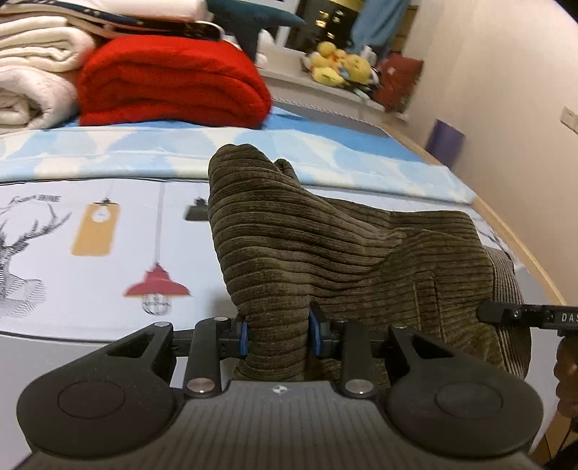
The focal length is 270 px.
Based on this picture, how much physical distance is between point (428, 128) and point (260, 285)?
5.202 feet

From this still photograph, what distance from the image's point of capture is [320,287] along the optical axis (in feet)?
0.52

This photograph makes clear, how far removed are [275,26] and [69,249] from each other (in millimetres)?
852

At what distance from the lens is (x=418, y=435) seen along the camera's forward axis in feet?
0.13

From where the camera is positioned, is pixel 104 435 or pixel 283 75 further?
pixel 283 75

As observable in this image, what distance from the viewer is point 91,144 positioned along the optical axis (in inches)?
19.27

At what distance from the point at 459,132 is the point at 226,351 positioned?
1.61m

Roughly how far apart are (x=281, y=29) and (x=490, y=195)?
1.85 meters

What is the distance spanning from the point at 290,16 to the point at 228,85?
1.134ft

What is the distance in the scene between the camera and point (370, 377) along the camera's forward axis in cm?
6.3

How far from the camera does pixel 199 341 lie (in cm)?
8.4

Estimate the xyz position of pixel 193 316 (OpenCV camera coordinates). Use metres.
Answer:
(-0.097, 0.082, 0.278)

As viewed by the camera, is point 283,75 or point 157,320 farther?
point 283,75

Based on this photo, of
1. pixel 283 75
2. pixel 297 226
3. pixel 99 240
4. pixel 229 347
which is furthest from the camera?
pixel 283 75

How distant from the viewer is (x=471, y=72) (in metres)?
1.04

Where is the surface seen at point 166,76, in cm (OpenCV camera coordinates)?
(-29.2, -41.9, 54.0)

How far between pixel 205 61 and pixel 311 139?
15.54 inches

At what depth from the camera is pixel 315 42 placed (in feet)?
5.59

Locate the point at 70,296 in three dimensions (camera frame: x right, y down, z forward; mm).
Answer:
(-248, 63, 238)

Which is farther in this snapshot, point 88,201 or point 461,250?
point 88,201

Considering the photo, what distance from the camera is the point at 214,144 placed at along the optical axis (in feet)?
1.99

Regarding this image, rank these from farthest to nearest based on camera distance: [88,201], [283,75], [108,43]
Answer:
[283,75]
[108,43]
[88,201]

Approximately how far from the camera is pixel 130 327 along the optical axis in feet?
0.80
